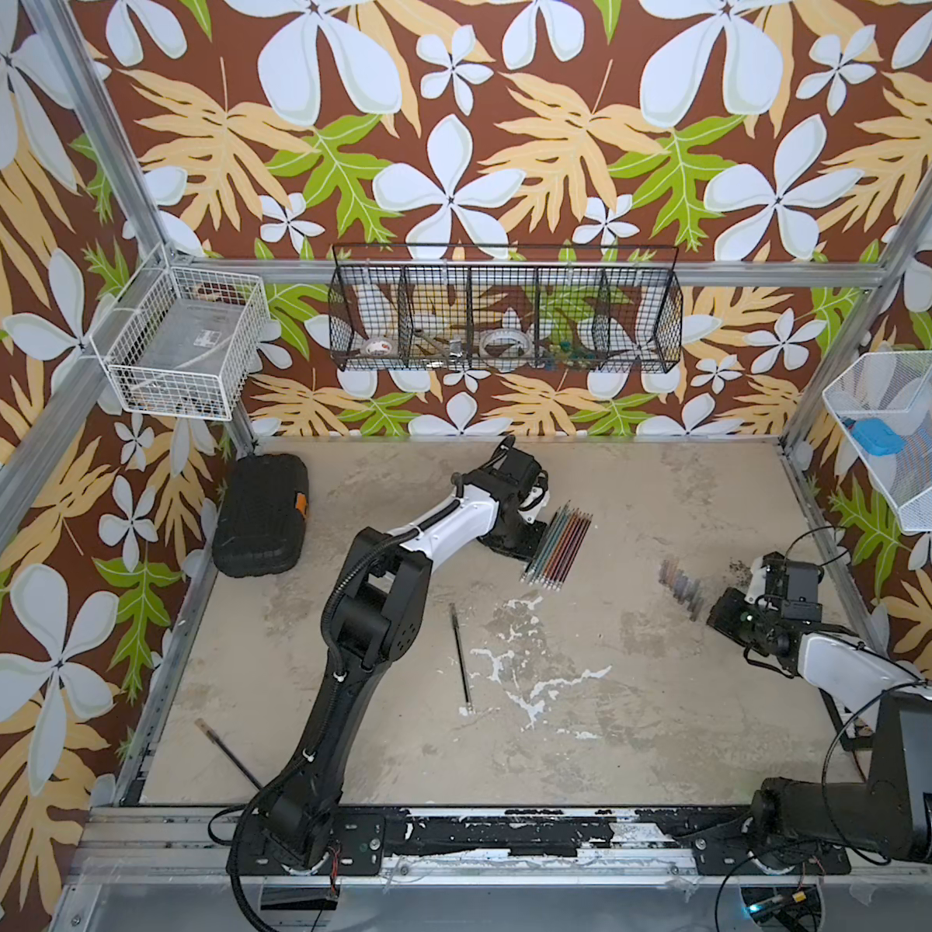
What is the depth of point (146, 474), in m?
0.920
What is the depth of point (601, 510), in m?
1.107
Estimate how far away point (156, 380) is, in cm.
77.6
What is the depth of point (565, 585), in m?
1.005
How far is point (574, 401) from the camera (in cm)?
119.3
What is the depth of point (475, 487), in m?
0.772
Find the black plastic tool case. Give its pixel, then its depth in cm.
(262, 519), 101.9 cm
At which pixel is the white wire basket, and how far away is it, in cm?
(170, 363), 83.0 cm
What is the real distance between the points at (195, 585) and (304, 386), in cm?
43.9
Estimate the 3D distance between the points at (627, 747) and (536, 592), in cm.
28.5
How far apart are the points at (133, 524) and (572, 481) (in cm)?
77.8
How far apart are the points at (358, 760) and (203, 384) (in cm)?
57.7
